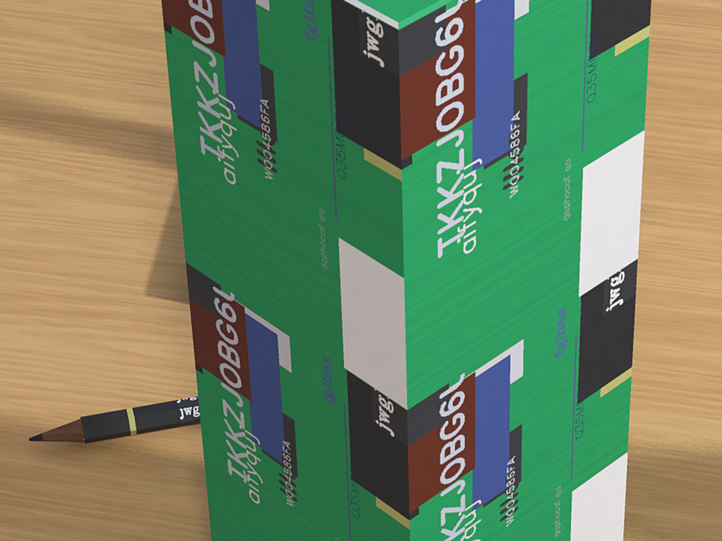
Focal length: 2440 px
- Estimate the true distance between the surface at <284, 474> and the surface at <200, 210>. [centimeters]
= 6.9
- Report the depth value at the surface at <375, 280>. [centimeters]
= 50.3
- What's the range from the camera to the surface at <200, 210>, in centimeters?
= 54.4
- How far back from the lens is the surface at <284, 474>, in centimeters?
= 57.0
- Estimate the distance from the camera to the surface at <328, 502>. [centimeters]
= 56.1
